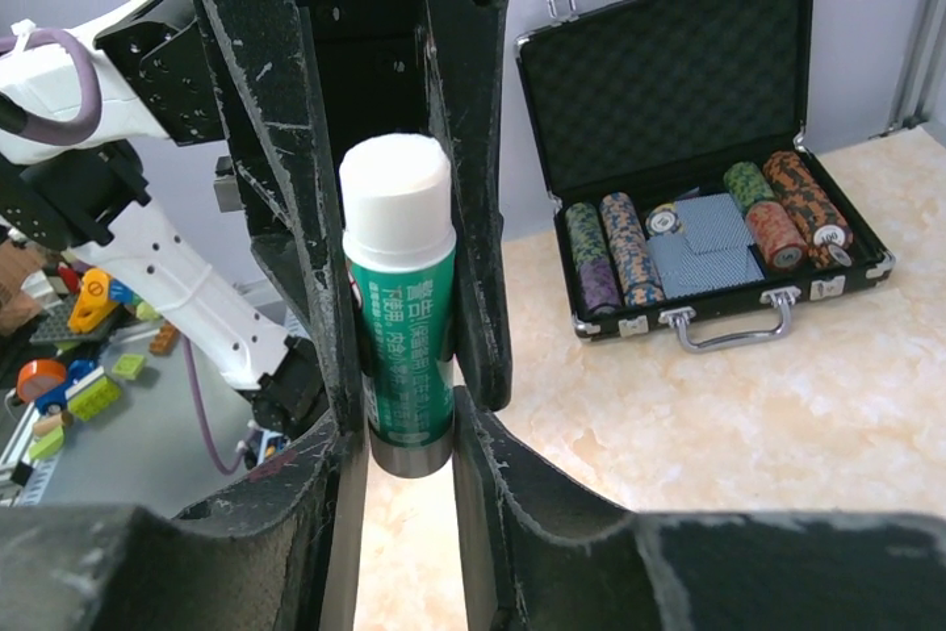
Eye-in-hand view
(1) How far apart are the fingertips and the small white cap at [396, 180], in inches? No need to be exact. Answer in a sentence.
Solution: Right now, the small white cap at [396, 180] is 3 inches from the gripper tips.
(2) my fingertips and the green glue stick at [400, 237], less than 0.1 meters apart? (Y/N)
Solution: Y
